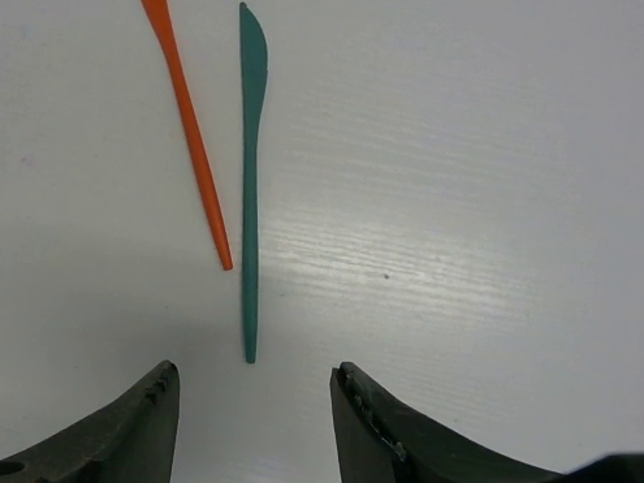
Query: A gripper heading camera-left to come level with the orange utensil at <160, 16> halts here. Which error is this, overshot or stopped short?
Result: Stopped short.
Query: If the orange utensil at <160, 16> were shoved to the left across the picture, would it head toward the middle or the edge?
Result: The edge.
